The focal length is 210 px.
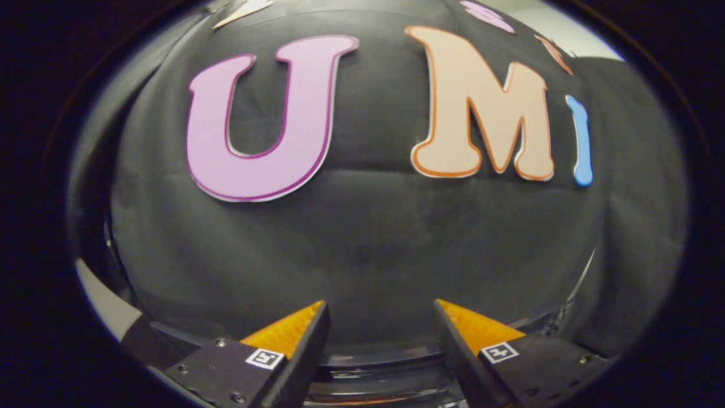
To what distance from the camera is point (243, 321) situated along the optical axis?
0.300 m

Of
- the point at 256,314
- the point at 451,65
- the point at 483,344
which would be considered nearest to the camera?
the point at 483,344

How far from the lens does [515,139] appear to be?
0.270 meters

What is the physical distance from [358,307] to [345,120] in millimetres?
317

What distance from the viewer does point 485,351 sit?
0.054m

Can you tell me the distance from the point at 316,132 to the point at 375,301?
29.7 centimetres

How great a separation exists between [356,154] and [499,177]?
22.5 cm

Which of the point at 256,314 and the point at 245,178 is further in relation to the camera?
the point at 256,314

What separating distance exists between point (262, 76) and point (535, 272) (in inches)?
26.13

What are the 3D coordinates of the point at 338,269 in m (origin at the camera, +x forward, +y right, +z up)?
(0.292, -0.037, -0.108)

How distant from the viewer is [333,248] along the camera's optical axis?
287mm

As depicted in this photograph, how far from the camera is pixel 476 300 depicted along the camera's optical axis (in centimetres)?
32.0

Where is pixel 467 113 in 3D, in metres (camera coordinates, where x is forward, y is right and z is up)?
(0.256, 0.148, 0.156)

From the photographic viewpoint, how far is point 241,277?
28.8 centimetres

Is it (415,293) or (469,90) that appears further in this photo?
(415,293)

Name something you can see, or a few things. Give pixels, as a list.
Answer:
- washing machine (379, 381)

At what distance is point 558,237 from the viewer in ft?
1.047

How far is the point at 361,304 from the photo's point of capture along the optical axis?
303 mm
